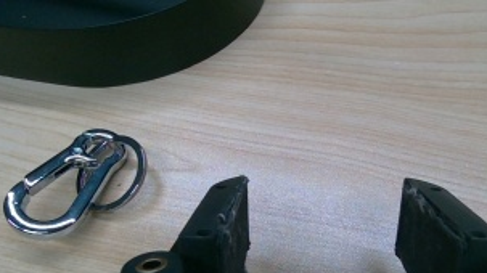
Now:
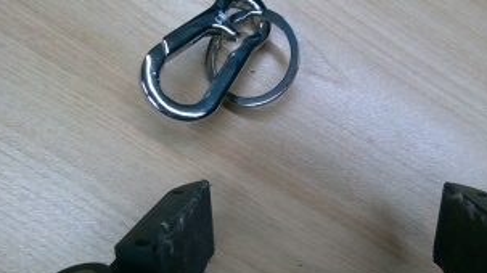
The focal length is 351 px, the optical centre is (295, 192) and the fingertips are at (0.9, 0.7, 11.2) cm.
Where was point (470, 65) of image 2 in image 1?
[300, 123]
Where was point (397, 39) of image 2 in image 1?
[235, 125]
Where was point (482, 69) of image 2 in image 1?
[312, 122]
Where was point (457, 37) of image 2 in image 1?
[283, 109]
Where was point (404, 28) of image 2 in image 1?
[239, 116]
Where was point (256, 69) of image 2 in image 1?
[122, 182]
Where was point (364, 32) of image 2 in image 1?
[206, 129]
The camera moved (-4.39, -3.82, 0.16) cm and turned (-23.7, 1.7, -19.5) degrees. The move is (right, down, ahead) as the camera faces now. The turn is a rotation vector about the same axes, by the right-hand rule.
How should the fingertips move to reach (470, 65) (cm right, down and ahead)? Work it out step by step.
Match in image 1: (300, 123)
Lens distortion: small
With the camera's turn undone = (300, 123) rotated by (23.7, -1.7, 19.5) degrees = (345, -43)
Shift in x = 345 − 470 = -125 px
Pixels from centre = 345 − 295 = 50 px
Depth = (focal length × move right − pixels from centre × move ahead) / shift = (351 × (-4.39) − 50 × 0.16) / (-125) = (-1540.89 − 8) / (-125) = -1548.89 / (-125) = 12.4 cm
Right of the camera = (x − centre x) × depth / focal length = (470 − 295) × 12.4 / 351 = 6.2 cm
Down from the camera = (y − centre y) × depth / focal length = (65 − 192) × 12.4 / 351 = -4.5 cm
Offset = (right, down, depth) − fingertips = (6.2, -4.5, 12.4) − (0.9, 0.7, 11.2) = (5.3, -5.2, 1.2) cm
Would closing now pinch that exact spot? no
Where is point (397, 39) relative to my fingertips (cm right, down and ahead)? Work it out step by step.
Match in image 1: (235, 125)
Lens distortion: small
With the camera's turn undone = (235, 125) rotated by (23.7, -1.7, 19.5) degrees = (270, -71)
Shift in x = 270 − 397 = -127 px
Pixels from centre = 270 − 295 = -25 px
Depth = (focal length × move right − pixels from centre × move ahead) / shift = (351 × (-4.39) − (-25) × 0.16) / (-127) = (-1540.89 − (-4)) / (-127) = -1536.89 / (-127) = 12.1 cm
Right of the camera = (x − centre x) × depth / focal length = (397 − 295) × 12.1 / 351 = 3.5 cm
Down from the camera = (y − centre y) × depth / focal length = (39 − 192) × 12.1 / 351 = -5.3 cm
Offset = (right, down, depth) − fingertips = (3.5, -5.3, 12.1) − (0.9, 0.7, 11.2) = (2.6, -6.0, 0.9) cm
Would closing now pinch that exact spot? no
